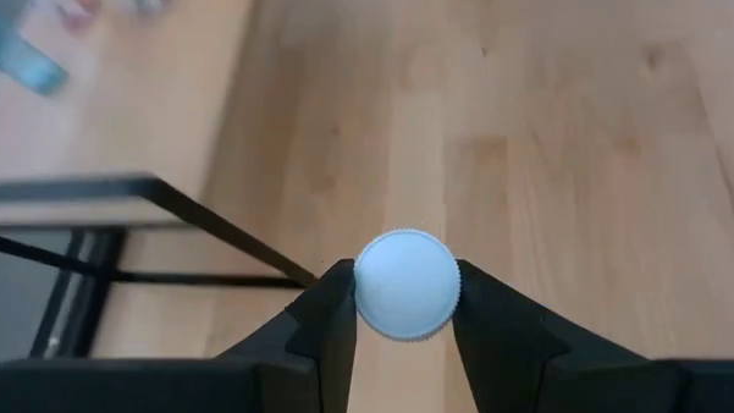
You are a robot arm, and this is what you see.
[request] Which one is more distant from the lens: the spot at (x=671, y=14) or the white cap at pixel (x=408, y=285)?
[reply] The spot at (x=671, y=14).
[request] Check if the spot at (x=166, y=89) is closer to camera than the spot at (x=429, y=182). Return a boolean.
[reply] True
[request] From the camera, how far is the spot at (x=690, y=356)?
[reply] 0.233 metres.
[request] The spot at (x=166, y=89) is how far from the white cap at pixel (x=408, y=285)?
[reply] 0.196 metres.
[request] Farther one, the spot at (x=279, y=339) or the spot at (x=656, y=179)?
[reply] The spot at (x=656, y=179).
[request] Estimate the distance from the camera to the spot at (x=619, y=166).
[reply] 0.286 metres.
